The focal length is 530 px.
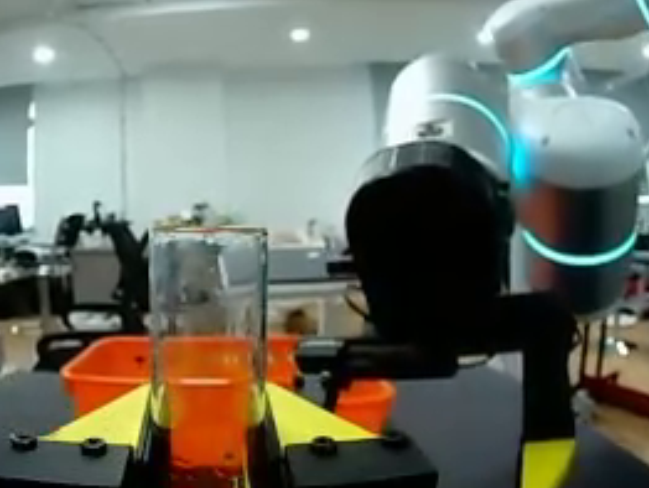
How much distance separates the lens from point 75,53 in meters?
4.100

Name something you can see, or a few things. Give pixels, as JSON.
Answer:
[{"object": "clear test tube", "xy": [209, 395]}]

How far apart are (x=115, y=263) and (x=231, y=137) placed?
2.096 metres

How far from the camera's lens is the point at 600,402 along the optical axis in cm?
232.7

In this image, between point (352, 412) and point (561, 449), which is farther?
point (352, 412)

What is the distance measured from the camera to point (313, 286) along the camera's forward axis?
185.4cm

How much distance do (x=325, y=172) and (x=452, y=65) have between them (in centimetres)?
494.4

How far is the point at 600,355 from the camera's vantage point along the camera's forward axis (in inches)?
99.70

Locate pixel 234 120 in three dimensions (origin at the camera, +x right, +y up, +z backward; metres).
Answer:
(-0.891, 1.243, -5.135)

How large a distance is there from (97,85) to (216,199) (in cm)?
172.8

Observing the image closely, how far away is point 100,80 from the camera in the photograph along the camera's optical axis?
4861 millimetres

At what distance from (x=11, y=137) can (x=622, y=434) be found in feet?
18.699

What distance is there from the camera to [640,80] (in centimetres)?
520.1

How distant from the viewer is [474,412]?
1.847ft

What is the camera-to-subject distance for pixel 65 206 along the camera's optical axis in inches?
191.17

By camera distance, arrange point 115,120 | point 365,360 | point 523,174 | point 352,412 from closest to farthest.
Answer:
point 365,360 < point 523,174 < point 352,412 < point 115,120

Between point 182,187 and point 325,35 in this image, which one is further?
point 182,187

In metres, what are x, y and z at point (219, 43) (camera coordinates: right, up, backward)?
(-0.903, 1.804, -4.425)
